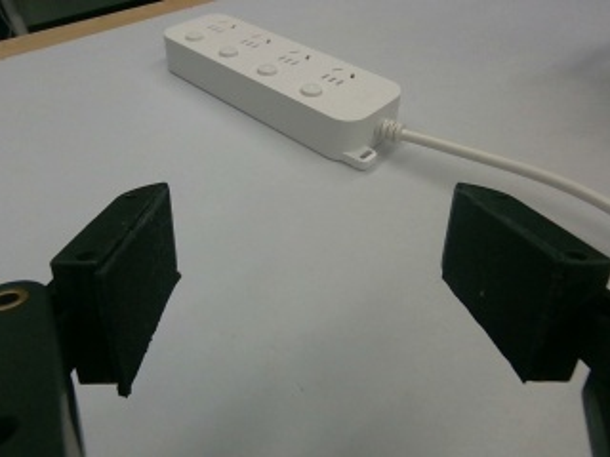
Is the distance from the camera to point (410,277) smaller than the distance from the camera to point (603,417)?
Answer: no
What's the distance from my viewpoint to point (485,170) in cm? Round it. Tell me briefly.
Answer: Along the camera's viewing axis, point (485,170) is 28 centimetres out.
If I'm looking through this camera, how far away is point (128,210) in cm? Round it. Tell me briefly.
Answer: The distance between the lens and point (128,210) is 9 centimetres.
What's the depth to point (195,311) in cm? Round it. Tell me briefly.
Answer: Relative to the camera, point (195,311) sits at a depth of 19 centimetres.
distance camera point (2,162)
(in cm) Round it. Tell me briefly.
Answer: From the lens, point (2,162) is about 26 centimetres away.
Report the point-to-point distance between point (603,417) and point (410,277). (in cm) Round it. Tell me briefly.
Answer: The distance separating point (603,417) and point (410,277) is roughly 14 centimetres.
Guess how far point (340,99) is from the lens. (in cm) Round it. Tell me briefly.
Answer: From the lens, point (340,99) is about 27 centimetres away.
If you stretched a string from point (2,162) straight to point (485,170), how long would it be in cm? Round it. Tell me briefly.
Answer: The vector from point (2,162) to point (485,170) has a length of 32 centimetres.
